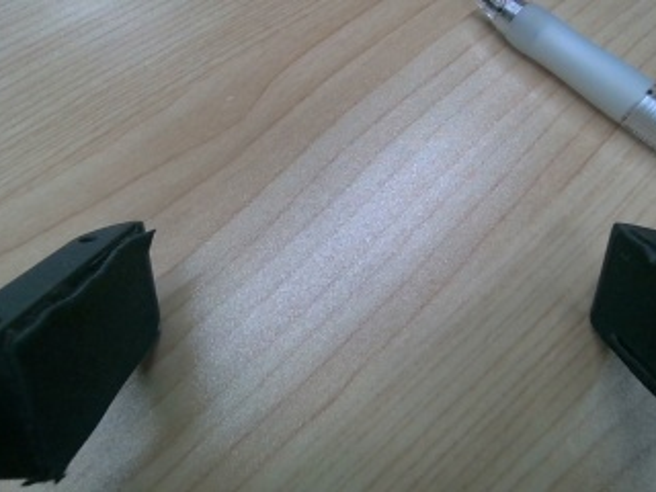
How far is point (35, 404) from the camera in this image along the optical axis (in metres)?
0.058

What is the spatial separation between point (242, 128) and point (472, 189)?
0.199 feet

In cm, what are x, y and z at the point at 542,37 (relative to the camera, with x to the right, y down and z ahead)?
(5.8, -5.6, 11.7)

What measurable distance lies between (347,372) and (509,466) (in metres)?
0.037

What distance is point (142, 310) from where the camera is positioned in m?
0.082

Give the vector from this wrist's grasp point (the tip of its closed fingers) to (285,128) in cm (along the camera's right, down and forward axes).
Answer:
(-2.5, -3.8, 0.4)

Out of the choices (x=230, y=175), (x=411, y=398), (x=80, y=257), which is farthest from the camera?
(x=230, y=175)

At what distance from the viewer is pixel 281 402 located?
0.092 m

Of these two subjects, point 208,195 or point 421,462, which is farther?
point 208,195

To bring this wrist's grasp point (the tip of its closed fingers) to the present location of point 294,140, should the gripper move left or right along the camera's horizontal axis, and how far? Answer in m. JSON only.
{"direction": "left", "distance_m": 0.023}

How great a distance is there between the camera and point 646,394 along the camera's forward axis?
0.293ft

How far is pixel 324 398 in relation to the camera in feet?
0.301

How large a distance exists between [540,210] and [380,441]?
0.066m

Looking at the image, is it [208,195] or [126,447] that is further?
[208,195]

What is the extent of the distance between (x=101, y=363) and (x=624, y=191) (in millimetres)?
120

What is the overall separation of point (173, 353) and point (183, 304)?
0.011 m

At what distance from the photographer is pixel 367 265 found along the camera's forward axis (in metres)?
0.102

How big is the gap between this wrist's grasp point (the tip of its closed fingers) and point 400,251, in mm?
12

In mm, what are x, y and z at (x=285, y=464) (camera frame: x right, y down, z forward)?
(-8, 43, 87)

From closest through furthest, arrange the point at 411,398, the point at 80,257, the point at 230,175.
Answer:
the point at 80,257, the point at 411,398, the point at 230,175

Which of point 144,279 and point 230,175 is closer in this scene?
point 144,279

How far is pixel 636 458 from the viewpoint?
0.085m

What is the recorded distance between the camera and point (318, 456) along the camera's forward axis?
8.8cm

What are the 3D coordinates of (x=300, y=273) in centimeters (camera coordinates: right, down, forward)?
(-0.6, 0.6, 10.2)

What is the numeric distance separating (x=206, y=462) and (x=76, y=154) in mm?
81

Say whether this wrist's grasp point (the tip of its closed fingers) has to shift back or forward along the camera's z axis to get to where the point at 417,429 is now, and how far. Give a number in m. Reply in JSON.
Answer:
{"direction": "back", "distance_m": 0.024}

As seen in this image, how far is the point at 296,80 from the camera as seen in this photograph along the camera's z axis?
12.2 centimetres
